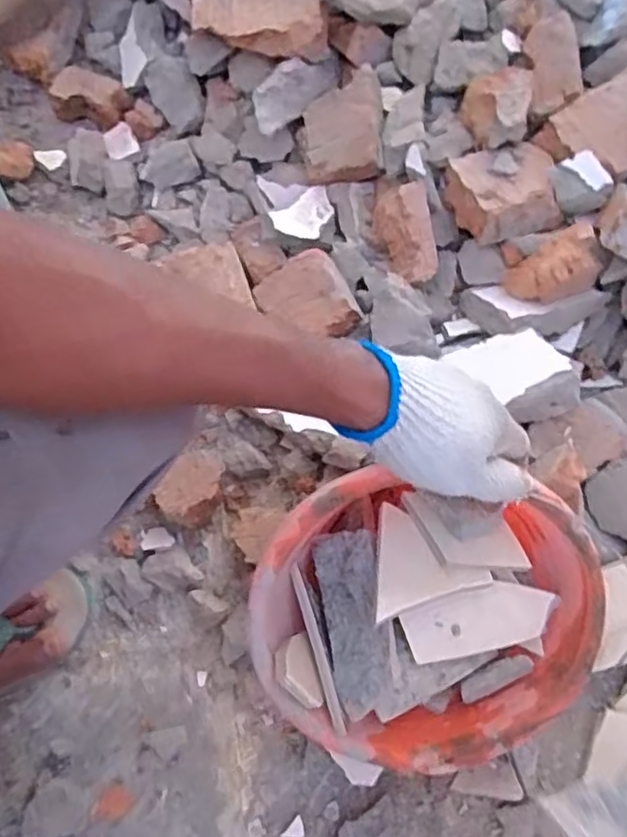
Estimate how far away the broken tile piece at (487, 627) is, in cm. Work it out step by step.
Edge pixels: (408, 643), (556, 597)
True size ≈ 11.8 cm
Apparent size = √((556 - 408)² + (643 - 597)²) = 155 px
Focal length ≈ 680 px
Distance from the camera = focal length · true size / apparent size = 680 · 11.8 / 155 = 51.8 cm
